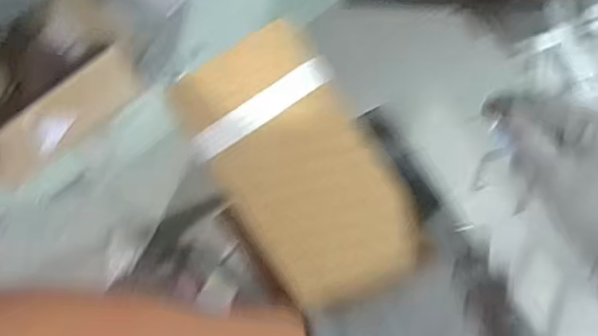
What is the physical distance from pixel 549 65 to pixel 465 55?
0.22 m

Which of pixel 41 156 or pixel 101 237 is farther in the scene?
pixel 101 237

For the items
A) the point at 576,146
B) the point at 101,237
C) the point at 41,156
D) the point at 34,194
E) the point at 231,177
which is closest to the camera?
the point at 576,146

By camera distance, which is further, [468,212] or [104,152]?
[468,212]

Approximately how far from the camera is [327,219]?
1.363 ft

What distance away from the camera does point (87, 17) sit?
114.3cm

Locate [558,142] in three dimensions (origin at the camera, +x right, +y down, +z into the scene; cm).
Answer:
(16.8, -1.7, 36.8)

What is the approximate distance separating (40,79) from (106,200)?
27.9 centimetres

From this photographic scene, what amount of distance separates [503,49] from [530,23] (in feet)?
0.27

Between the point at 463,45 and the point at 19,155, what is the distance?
100.8 cm

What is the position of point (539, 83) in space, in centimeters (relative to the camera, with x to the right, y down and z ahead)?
(61.2, -21.5, 144.5)

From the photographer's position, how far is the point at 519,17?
4.383 ft

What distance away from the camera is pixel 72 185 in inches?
45.49

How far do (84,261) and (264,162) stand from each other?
0.96 meters

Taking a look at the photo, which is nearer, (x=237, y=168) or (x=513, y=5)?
(x=237, y=168)

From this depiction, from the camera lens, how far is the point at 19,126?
2.857 feet

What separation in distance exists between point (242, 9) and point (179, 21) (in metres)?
0.15

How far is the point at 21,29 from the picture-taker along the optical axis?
1130mm

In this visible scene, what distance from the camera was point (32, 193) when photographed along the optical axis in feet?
3.69

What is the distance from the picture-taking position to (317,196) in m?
0.42

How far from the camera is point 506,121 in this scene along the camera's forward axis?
1.272 ft

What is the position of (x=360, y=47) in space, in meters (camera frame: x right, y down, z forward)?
(0.148, -0.292, 1.377)

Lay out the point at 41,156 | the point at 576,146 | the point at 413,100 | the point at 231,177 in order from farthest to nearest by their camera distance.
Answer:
the point at 413,100 > the point at 41,156 > the point at 231,177 > the point at 576,146
